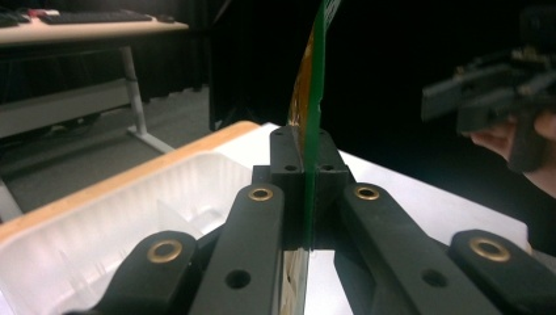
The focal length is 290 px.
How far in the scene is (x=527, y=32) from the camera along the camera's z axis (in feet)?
0.803

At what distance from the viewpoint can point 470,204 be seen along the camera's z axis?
1.569 ft

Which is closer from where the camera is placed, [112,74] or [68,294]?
[68,294]

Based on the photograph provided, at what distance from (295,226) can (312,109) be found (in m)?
0.035

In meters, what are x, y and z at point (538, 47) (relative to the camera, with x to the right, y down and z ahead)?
(0.221, -0.093, 0.240)

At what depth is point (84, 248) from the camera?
0.283 metres

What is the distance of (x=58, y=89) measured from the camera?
1646mm

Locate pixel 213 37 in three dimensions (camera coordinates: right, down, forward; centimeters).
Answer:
(-30.6, -56.6, 133.5)

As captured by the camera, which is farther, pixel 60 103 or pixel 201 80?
pixel 201 80

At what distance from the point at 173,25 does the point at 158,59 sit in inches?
40.96

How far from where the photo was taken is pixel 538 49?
241 millimetres

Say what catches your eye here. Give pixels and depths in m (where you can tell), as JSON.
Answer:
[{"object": "tray", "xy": [118, 217], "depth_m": 0.303}, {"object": "pouch", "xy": [314, 99]}]

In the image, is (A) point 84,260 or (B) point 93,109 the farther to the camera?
(B) point 93,109

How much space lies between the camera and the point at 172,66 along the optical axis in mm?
2320

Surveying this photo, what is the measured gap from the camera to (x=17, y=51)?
0.834 m

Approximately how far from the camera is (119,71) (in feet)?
6.116

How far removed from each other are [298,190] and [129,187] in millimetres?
275

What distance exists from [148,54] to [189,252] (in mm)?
2408
